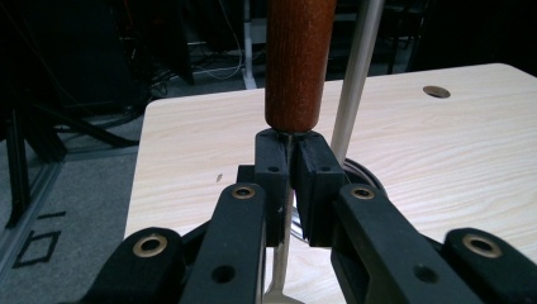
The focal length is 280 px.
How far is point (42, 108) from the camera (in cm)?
120.5
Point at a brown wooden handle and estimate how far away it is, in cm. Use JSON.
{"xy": [300, 18], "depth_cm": 7.9}
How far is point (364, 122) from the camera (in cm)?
46.1
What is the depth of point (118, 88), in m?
1.51
